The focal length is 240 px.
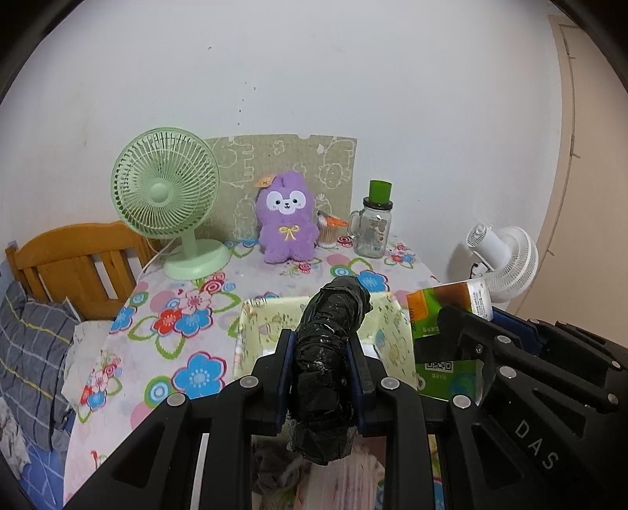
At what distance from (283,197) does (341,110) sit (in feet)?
0.91

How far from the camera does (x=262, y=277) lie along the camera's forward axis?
0.50 metres

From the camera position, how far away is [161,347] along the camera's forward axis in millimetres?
322

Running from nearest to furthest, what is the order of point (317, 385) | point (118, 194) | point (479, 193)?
point (317, 385) < point (118, 194) < point (479, 193)

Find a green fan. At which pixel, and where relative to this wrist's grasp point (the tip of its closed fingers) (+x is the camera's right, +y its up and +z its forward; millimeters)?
(169, 204), offset (-255, 156, 221)

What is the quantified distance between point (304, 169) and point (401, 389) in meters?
0.60

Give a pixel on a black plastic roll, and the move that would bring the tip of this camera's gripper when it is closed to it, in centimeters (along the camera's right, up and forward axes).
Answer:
(330, 353), offset (0.6, 0.2, -3.5)

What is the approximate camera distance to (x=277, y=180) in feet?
1.81

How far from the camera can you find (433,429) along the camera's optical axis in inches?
2.45

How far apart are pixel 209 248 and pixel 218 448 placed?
571 mm

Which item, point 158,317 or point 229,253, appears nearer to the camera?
point 158,317

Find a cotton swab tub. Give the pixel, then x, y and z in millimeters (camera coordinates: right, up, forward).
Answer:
(330,232), at (35, 106, 601)

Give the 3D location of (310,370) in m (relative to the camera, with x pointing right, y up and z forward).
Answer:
(-0.002, -0.038, 0.089)

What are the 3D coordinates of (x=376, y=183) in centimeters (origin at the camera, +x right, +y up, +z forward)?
(13.5, 20.5, 50.7)

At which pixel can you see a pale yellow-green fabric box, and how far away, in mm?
(271, 314), 296 mm

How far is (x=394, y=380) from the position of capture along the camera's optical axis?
0.08 metres

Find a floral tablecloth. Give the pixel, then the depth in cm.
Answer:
(188, 326), 36.9 cm

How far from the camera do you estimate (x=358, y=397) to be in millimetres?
74

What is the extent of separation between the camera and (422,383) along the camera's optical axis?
5.97 inches

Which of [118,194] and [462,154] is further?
[462,154]

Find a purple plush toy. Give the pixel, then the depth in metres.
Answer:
(287,218), 0.526 metres

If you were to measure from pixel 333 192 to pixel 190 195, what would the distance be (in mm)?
384

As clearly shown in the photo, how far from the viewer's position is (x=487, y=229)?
612mm
